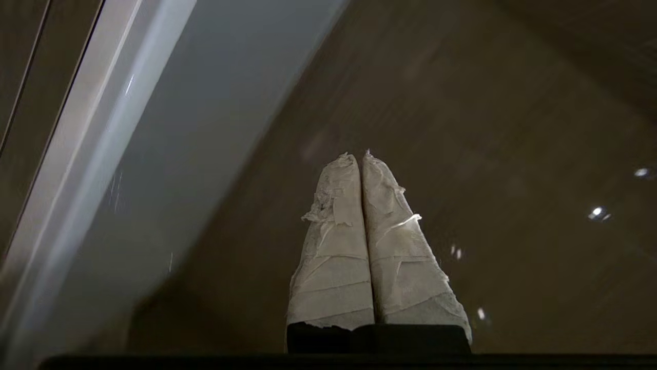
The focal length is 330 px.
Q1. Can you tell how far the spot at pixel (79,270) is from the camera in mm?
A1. 581 mm

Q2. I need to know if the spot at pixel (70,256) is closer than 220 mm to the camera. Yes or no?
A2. no

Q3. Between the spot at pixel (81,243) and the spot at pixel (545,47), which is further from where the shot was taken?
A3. the spot at pixel (545,47)

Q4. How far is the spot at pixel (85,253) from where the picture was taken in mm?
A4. 566 mm

